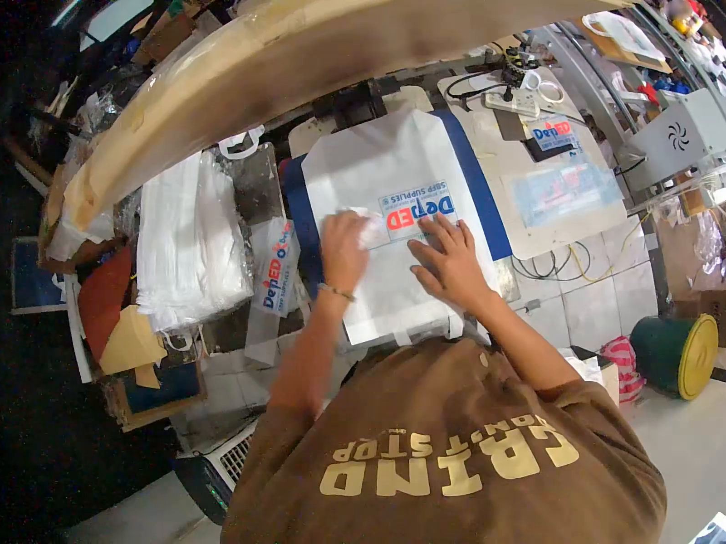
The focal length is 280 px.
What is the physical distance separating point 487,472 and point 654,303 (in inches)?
66.44

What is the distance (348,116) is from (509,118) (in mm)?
410

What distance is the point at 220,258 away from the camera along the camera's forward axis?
62.6cm

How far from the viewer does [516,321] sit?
0.386 metres

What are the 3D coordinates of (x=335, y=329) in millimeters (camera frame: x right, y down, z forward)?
(-46, 96, 459)

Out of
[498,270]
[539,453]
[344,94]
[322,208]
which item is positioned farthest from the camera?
[344,94]

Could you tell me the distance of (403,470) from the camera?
0.652 ft

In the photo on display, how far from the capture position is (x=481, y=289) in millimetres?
412

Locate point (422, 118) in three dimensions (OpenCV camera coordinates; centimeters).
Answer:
(10.9, -30.2, 48.0)

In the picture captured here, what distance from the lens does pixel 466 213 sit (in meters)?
0.470

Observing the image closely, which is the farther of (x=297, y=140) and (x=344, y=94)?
(x=297, y=140)

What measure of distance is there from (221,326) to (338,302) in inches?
17.66

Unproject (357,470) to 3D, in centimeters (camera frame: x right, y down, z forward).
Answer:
(-1.1, 18.0, 20.6)

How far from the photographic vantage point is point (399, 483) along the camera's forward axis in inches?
7.24

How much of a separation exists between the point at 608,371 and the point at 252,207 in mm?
1339

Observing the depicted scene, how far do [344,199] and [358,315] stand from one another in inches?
8.61

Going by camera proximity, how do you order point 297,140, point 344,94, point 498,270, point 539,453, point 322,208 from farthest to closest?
point 297,140 > point 344,94 > point 322,208 > point 498,270 > point 539,453

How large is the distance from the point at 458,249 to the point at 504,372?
0.215 metres

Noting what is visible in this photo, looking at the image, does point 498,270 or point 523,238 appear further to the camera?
point 523,238

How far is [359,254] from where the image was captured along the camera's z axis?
46.1 cm

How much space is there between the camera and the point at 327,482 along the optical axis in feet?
0.667

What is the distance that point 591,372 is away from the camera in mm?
687

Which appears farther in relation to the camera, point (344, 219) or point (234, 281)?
point (234, 281)
